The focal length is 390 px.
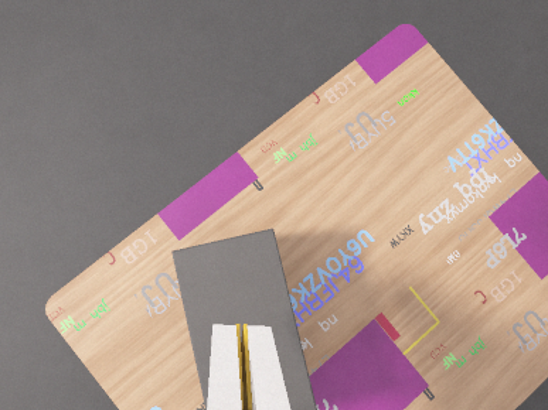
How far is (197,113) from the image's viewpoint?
9.58 inches

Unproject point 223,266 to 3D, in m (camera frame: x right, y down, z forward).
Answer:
(-0.022, 0.025, 0.154)

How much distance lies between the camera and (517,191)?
28.1 cm

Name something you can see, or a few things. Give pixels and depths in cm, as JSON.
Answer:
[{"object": "box", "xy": [257, 299], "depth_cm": 15.6}]

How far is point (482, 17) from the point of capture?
0.295 meters

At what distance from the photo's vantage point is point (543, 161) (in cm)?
28.9

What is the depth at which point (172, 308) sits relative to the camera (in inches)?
8.76

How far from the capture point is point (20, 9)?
0.749 feet

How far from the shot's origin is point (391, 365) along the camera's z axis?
0.808 ft

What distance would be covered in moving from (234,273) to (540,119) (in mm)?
251

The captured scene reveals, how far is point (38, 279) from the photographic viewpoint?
20.9 centimetres

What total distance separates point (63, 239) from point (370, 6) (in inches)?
9.91

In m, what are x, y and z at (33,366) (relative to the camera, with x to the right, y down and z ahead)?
(-0.139, 0.094, 0.202)
